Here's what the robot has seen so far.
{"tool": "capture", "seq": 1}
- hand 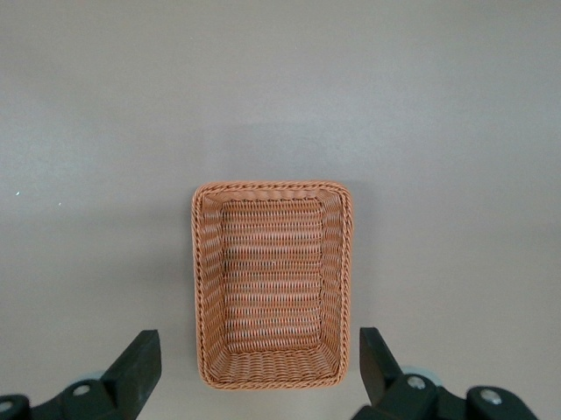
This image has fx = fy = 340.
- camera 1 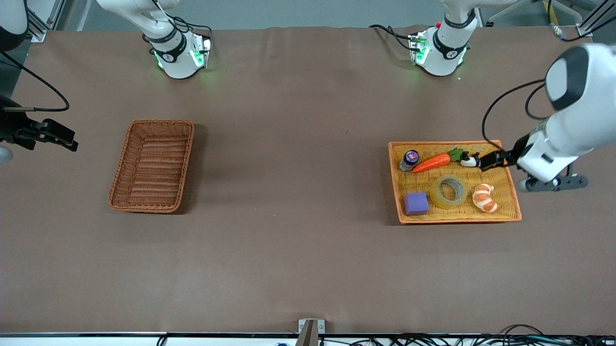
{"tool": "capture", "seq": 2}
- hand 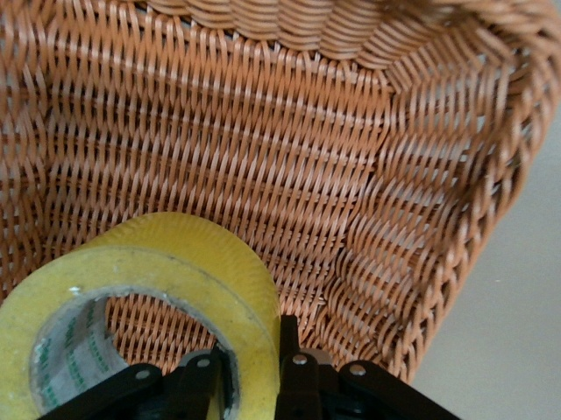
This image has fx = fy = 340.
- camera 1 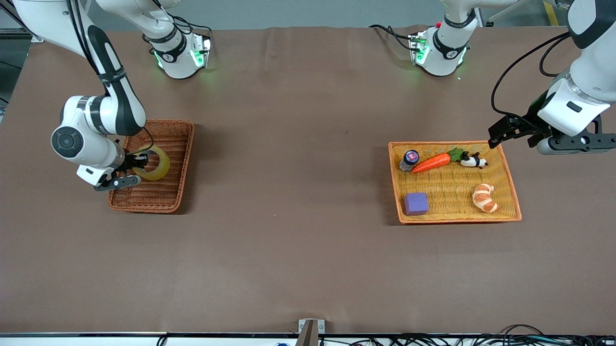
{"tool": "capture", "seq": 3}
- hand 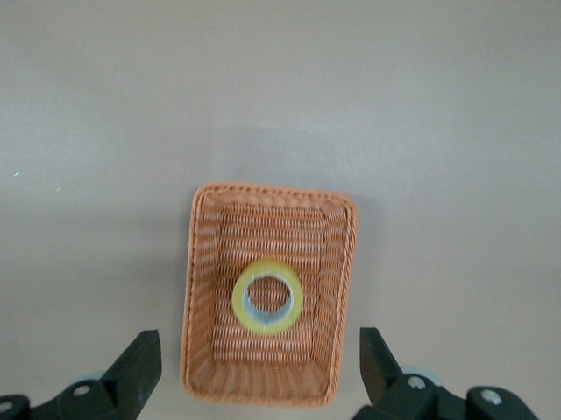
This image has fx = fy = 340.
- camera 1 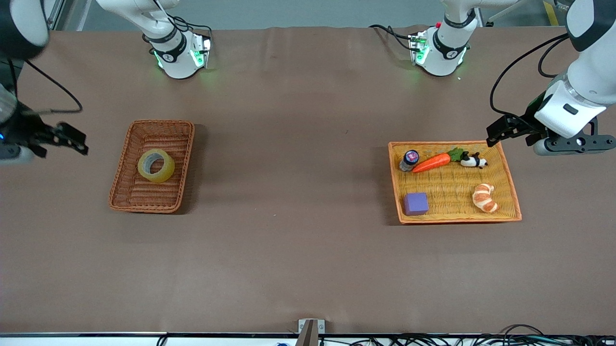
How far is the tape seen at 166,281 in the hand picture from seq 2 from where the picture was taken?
4.3 inches
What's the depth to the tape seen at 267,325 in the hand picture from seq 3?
20.9 inches
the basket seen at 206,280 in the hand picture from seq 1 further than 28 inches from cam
No
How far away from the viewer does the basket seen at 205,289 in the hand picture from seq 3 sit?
20.8 inches
